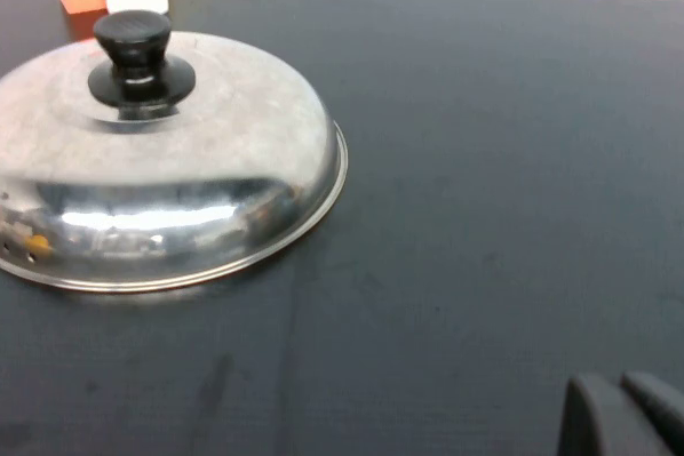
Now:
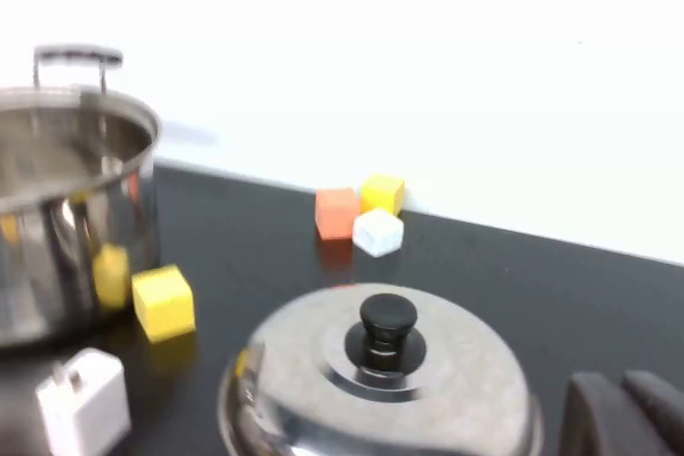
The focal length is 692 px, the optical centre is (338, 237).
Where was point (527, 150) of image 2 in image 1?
out of view
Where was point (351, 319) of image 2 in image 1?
[97, 59]
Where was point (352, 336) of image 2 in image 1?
[98, 74]
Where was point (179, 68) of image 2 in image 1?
out of view
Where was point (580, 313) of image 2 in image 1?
[376, 41]
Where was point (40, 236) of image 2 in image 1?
out of view
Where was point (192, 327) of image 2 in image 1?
out of view
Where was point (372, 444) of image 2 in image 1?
[139, 178]
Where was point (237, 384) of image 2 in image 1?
out of view
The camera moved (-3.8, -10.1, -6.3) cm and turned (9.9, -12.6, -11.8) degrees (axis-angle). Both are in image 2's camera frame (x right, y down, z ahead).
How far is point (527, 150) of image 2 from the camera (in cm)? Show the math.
Same point in image 1: out of view, so can't triangulate
Depth by eye ≈ 66.5 cm
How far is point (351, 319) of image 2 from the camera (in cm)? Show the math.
Same point in image 1: (97, 59)
Lens distortion: small
With the camera's turn undone = (97, 59) rotated by (-9.9, 12.6, 11.8) degrees = (288, 160)
Shift in y = 160 − 319 = -159 px
Pixels from centre = 160 − 237 = -77 px
Depth = (focal length × move down − pixels from centre × move ahead) / shift = (692 × (-10.1) − (-77) × (-6.3)) / (-159) = (-6989.2 − 485.1) / (-159) = -7474.3 / (-159) = 47.0 cm
